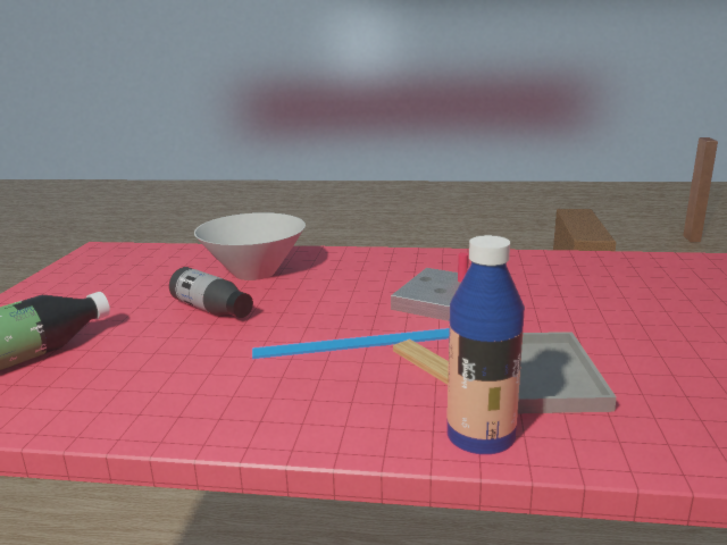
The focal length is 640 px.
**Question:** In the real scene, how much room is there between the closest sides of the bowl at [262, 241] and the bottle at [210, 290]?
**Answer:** 3.7cm

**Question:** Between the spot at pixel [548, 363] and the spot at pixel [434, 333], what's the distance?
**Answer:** 13.0cm

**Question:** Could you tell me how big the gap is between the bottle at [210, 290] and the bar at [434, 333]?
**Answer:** 6.9cm

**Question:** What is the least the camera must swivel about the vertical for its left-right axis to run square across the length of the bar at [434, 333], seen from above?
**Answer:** 81 degrees

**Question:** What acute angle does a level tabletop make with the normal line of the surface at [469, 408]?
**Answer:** 0 degrees

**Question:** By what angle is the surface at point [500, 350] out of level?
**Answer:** 90 degrees

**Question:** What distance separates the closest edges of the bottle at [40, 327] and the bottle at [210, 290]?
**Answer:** 8.6cm

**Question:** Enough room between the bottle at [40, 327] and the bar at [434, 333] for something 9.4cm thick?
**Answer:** yes

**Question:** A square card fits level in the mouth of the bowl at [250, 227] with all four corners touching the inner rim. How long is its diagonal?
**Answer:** 14.9cm

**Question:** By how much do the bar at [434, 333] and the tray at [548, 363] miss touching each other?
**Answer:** 2.6cm

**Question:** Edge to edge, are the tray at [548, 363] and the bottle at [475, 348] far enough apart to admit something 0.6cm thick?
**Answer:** yes

